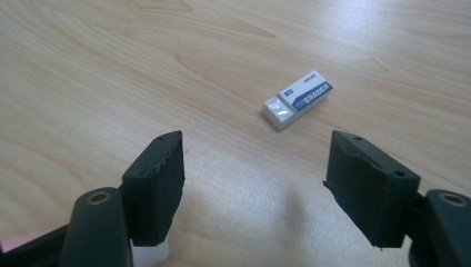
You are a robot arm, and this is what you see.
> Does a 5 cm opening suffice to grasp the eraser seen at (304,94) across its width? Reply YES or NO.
YES
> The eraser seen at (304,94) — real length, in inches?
1.8 in
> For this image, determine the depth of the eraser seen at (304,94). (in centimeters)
14.7 cm
